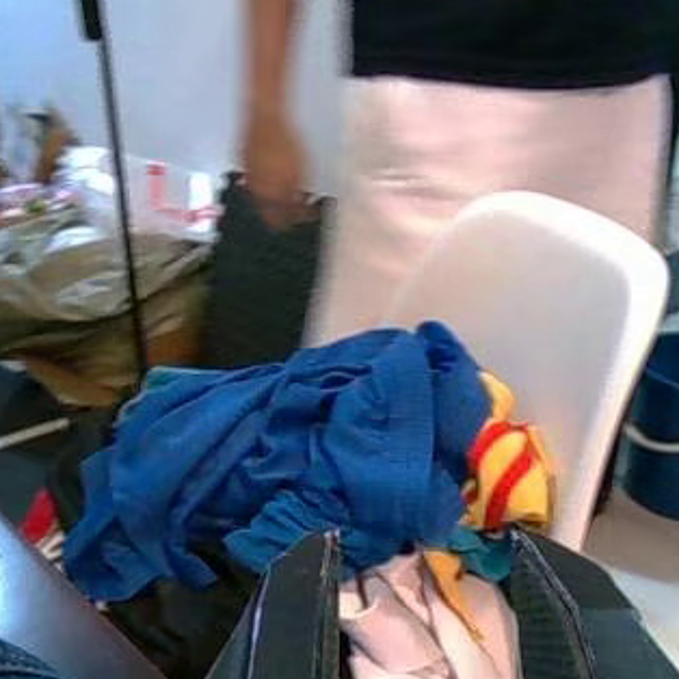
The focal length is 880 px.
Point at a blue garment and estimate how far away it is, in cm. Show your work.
Location: (347, 440)
Opposite edges: (87, 508), (481, 427)
Apparent size = sqrt((481 - 87)^2 + (508 - 427)^2) = 402 px
True size ≈ 23.6 cm
Depth = focal length * true size / apparent size = 880 * 23.6 / 402 = 51.7 cm
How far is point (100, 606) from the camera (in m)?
0.499
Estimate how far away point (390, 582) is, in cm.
48.1
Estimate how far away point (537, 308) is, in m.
0.575
